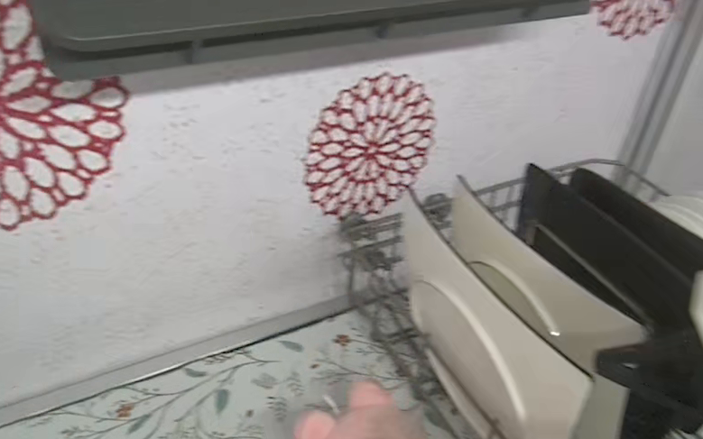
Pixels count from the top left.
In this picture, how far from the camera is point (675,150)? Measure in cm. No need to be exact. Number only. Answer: 89
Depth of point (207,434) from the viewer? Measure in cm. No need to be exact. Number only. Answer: 57
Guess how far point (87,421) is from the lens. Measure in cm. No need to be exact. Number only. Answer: 57
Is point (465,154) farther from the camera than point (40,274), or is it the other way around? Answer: point (465,154)
